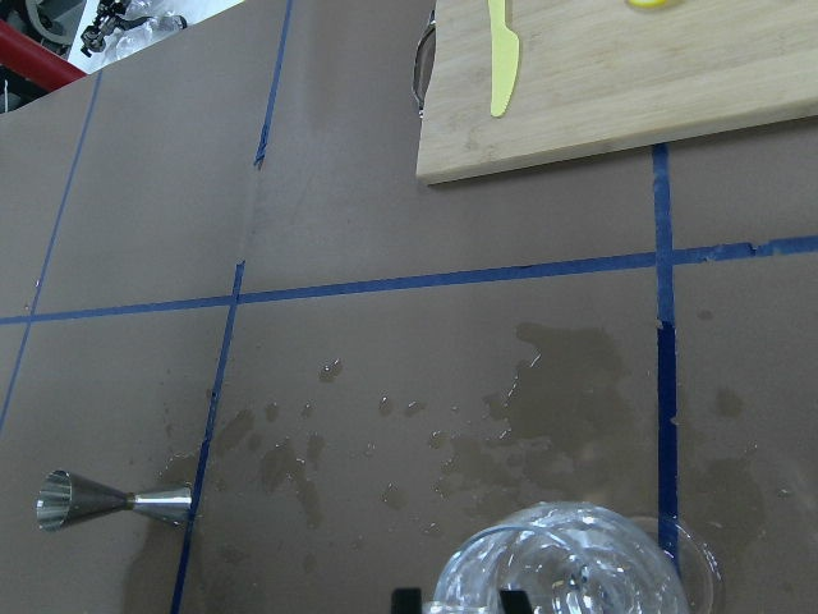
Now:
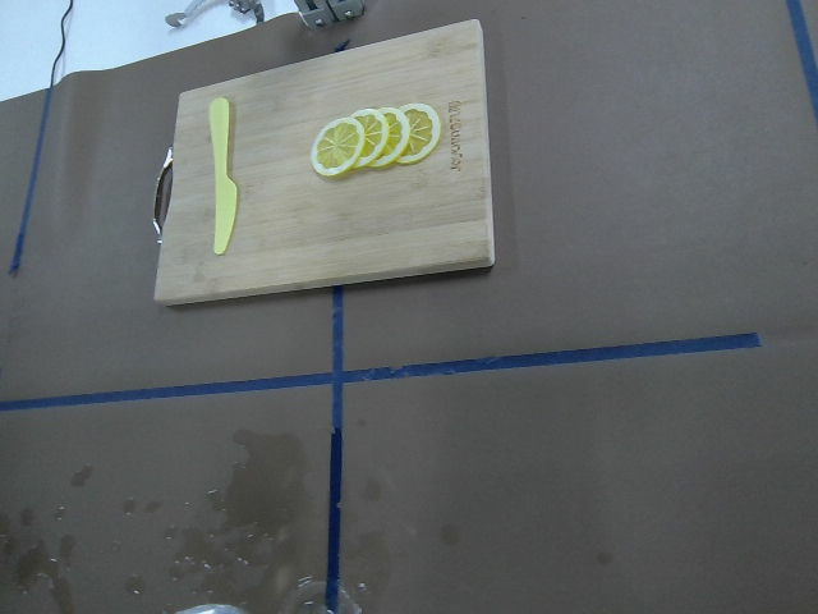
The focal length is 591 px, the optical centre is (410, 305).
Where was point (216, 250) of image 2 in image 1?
[493, 112]
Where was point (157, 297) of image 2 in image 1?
[420, 172]
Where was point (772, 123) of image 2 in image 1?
out of view
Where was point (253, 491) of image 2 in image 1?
[545, 397]
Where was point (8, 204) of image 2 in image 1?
[252, 98]
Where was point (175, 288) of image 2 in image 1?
[442, 160]
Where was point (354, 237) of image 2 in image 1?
[691, 75]
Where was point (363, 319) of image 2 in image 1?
[702, 182]
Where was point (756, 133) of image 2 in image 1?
out of view
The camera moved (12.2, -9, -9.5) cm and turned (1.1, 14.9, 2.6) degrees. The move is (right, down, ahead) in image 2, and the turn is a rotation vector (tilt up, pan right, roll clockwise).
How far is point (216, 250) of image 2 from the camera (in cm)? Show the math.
Match in image 1: (493, 112)
Lens distortion: small
With the camera's turn undone = (493, 112) rotated by (-1.1, -14.9, -2.6) degrees = (330, 125)
Disparity in y = 125 - 250 = -125 px
Pixels from centre = 125 - 305 = -180 px
Depth = (focal length * move down - pixels from centre * move ahead) / disparity = (591 * (-9) - (-180) * (-9.5)) / (-125) = (-5319 - 1710) / (-125) = -7029 / (-125) = 56.2 cm
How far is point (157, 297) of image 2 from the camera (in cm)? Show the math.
Match in image 1: (420, 172)
Lens distortion: small
With the camera's turn undone = (420, 172) rotated by (-1.1, -14.9, -2.6) degrees = (258, 183)
Disparity in y = 183 - 297 = -114 px
Pixels from centre = 183 - 305 = -122 px
Depth = (focal length * move down - pixels from centre * move ahead) / disparity = (591 * (-9) - (-122) * (-9.5)) / (-114) = (-5319 - 1159) / (-114) = -6478 / (-114) = 56.8 cm
